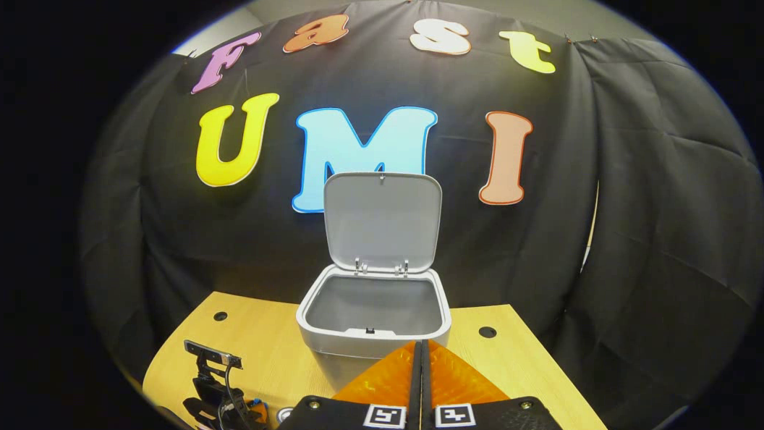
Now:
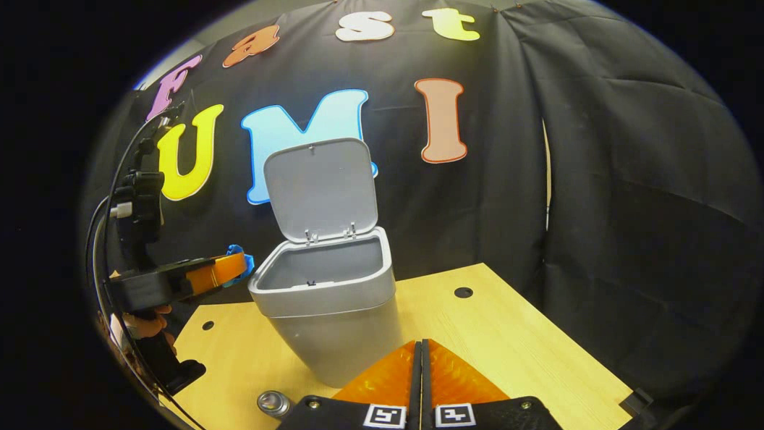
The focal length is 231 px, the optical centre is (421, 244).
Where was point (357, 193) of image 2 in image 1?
[418, 233]
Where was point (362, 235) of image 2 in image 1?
[414, 275]
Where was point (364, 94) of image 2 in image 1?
[433, 116]
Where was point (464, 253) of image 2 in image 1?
[494, 292]
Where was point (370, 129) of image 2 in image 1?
[433, 157]
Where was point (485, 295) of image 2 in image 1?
[508, 339]
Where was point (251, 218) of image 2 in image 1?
[291, 224]
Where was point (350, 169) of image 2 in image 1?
[417, 208]
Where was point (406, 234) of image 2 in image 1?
[446, 267]
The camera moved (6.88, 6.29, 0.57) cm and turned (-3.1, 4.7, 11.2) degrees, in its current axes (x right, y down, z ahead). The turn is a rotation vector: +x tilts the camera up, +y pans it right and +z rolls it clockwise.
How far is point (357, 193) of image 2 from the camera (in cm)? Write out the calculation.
Same point in image 1: (418, 233)
Lens distortion: too large to triangulate
Estimated depth ≈ 37.6 cm
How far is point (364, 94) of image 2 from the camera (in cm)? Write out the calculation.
Same point in image 1: (433, 116)
Lens distortion: too large to triangulate
Estimated depth ≈ 46.4 cm
